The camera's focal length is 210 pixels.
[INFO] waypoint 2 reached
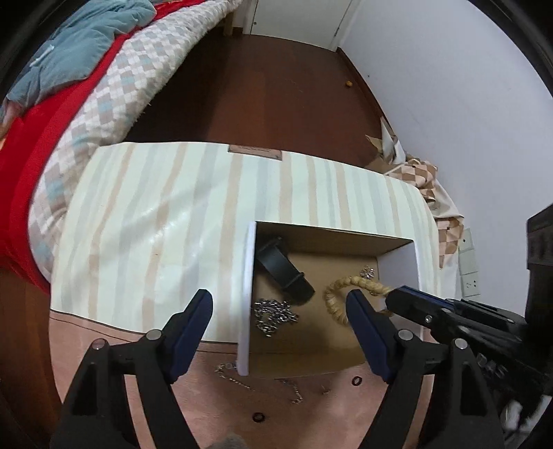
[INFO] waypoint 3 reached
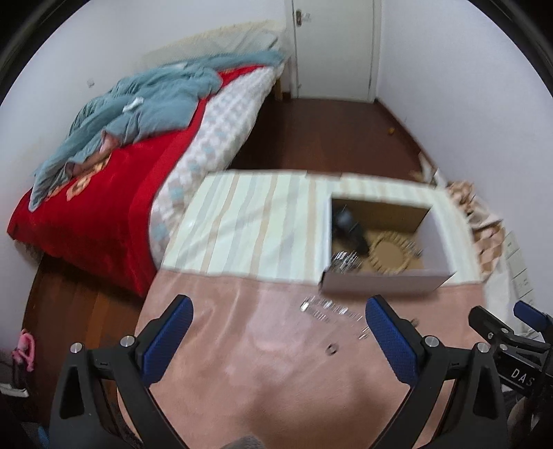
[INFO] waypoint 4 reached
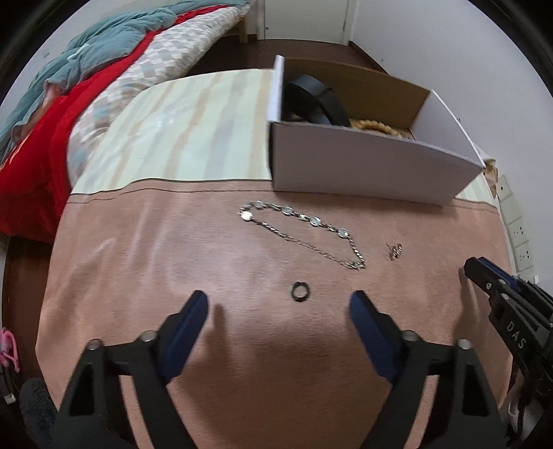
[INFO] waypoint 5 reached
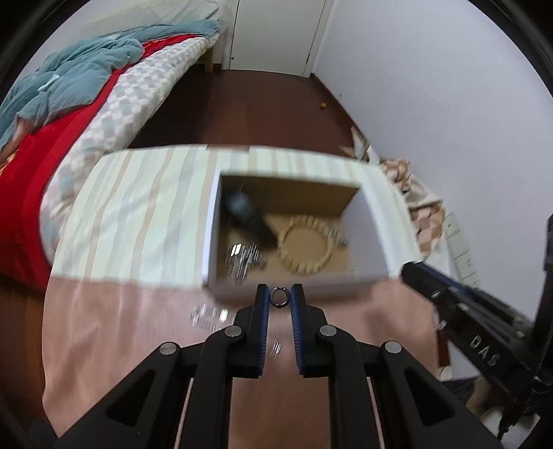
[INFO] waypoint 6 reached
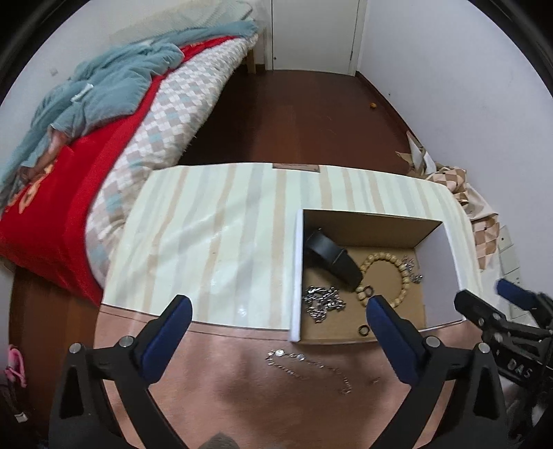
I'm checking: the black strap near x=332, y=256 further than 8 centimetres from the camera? Yes.
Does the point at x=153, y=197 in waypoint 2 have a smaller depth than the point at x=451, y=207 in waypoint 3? Yes.
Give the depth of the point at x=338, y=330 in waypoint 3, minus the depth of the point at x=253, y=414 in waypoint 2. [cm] 7.9 centimetres.
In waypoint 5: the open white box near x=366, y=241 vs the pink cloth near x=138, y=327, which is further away The open white box.
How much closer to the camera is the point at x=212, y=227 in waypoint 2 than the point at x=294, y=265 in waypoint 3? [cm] 8.3 centimetres.
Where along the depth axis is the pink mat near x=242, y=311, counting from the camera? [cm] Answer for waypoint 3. About 26.6 centimetres.
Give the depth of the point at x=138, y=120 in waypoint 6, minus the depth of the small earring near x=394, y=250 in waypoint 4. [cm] 21.1 centimetres.
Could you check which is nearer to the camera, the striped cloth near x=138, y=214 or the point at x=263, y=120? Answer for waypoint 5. The striped cloth near x=138, y=214.
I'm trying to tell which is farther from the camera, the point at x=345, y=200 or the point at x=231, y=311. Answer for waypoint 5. The point at x=345, y=200.
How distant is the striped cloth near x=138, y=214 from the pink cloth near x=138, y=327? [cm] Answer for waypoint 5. About 14.6 centimetres.
